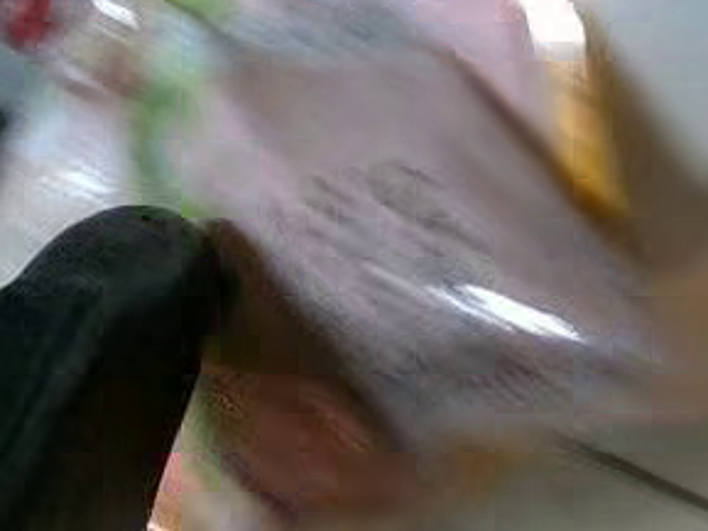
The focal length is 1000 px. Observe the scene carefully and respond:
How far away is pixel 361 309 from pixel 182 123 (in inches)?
1.54

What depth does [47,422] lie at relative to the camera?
6.8 centimetres

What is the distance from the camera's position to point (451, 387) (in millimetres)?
90

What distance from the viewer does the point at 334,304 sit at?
95mm

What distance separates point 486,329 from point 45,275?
37mm

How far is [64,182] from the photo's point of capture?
15.5 centimetres

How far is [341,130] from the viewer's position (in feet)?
0.327

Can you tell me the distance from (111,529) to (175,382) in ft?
0.046

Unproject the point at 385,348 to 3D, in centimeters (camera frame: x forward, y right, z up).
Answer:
(9.2, 0.3, -0.7)

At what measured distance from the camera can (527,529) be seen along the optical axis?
202mm

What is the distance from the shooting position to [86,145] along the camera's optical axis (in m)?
0.149

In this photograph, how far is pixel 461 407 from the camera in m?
0.091

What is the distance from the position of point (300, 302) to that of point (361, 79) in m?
0.024

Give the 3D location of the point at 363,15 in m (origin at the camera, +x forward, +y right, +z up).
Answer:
(0.104, 0.001, 0.027)

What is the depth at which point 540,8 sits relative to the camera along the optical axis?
0.094 m

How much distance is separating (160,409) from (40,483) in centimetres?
2.0

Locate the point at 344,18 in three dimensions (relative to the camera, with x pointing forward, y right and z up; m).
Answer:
(0.106, -0.001, 0.027)

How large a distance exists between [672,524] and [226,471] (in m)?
0.125
